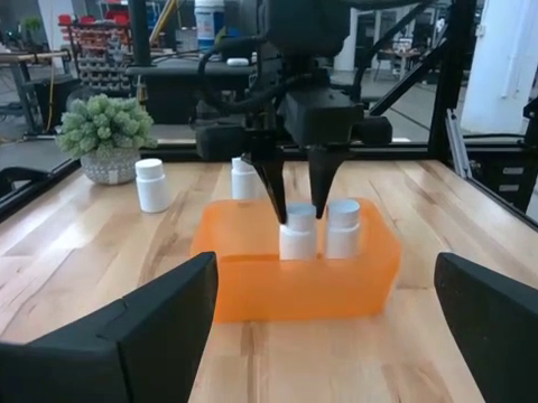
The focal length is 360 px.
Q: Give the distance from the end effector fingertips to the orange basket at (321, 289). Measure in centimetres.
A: 22.8 centimeters
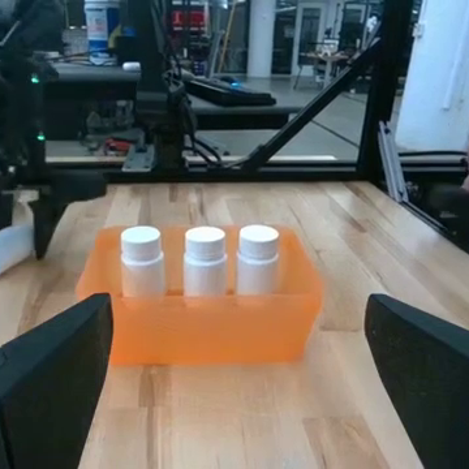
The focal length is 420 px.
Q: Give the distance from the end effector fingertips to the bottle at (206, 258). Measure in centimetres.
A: 25.6 centimeters
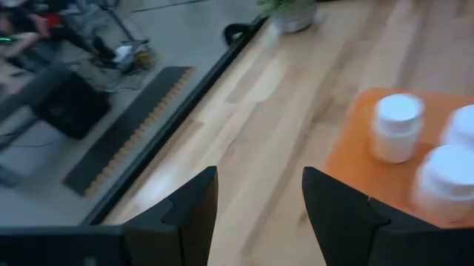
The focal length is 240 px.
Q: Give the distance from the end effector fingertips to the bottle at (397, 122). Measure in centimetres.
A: 20.0 centimeters
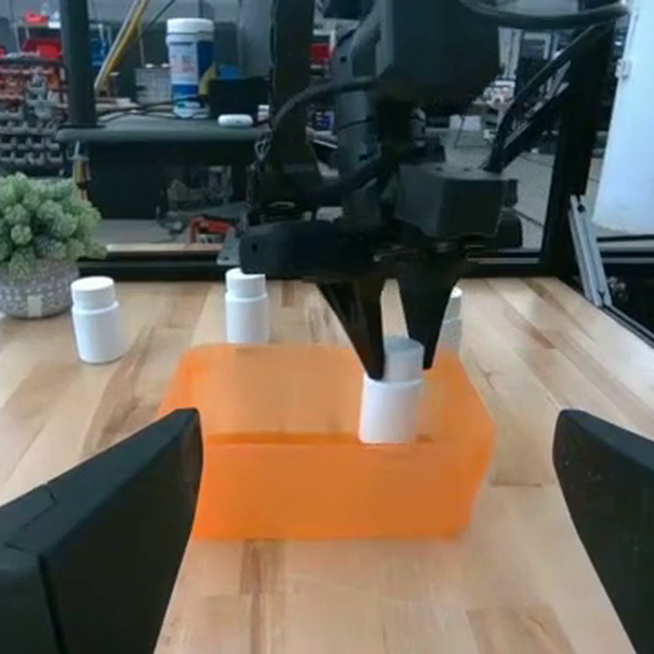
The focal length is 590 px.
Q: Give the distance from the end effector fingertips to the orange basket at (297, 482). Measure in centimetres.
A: 23.0 centimeters
